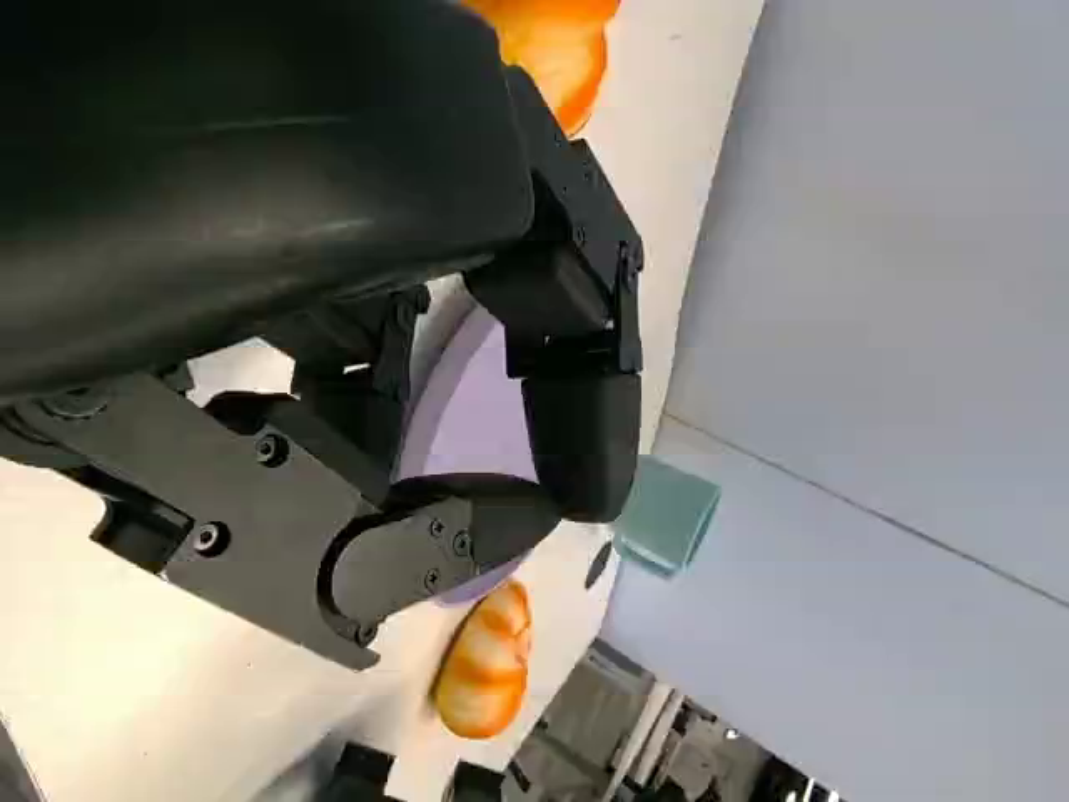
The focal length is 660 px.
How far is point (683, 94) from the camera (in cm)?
39.2
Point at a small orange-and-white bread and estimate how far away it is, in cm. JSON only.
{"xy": [480, 685], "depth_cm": 39.7}
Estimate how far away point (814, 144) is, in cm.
45.3
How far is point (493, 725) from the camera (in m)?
0.400
